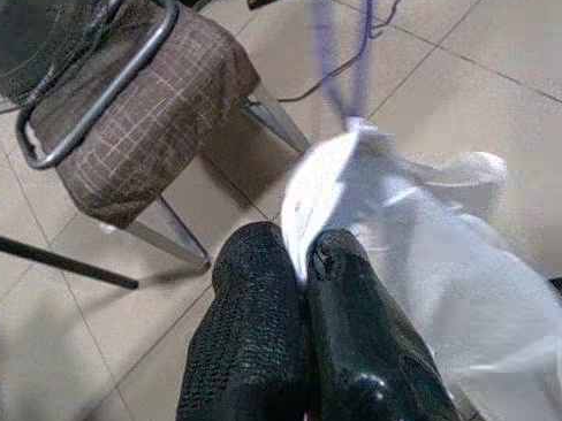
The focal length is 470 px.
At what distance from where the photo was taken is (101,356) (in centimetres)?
110.8

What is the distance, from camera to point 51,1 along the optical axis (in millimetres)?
798

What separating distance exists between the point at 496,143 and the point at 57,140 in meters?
0.867

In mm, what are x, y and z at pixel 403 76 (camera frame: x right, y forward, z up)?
(289, 1107, 316)

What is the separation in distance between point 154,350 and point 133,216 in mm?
372

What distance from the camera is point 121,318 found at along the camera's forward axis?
44.36 inches

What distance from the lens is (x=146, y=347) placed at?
1068 mm

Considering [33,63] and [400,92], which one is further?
[400,92]

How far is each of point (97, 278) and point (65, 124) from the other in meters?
0.356

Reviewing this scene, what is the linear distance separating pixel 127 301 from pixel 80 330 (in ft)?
0.511

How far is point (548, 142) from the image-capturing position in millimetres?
919

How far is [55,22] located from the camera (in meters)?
0.835

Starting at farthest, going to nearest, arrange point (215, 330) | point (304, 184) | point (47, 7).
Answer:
point (47, 7), point (304, 184), point (215, 330)

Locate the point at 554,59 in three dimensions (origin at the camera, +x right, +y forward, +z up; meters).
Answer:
(0.553, 0.965, 0.307)

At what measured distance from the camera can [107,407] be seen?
1049 millimetres

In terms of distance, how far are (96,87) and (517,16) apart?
2.972 ft

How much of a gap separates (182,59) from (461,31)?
661 millimetres

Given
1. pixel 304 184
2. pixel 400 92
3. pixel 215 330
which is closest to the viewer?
pixel 215 330

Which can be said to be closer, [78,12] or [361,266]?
[361,266]

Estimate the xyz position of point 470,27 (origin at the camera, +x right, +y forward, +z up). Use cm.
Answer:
(43.1, 107.5, 41.8)

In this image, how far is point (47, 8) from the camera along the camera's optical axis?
792 mm

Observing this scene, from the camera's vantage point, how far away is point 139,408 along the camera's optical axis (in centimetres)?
101.9
